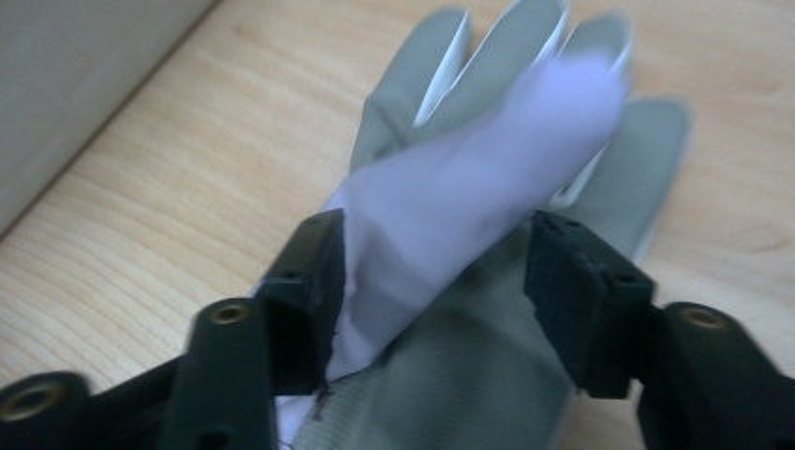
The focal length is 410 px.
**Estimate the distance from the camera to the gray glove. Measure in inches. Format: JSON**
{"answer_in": 4.8}

